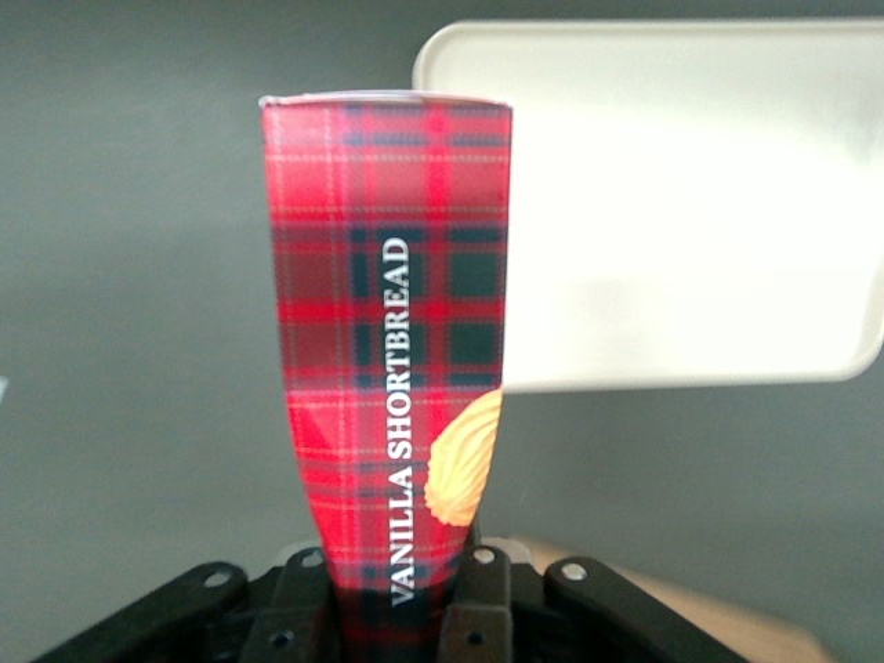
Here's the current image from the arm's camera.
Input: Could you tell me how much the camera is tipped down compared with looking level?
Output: Approximately 75°.
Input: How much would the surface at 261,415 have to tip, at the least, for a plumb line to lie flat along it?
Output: Approximately 90°.
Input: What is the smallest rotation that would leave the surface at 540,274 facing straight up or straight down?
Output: Approximately 2°.
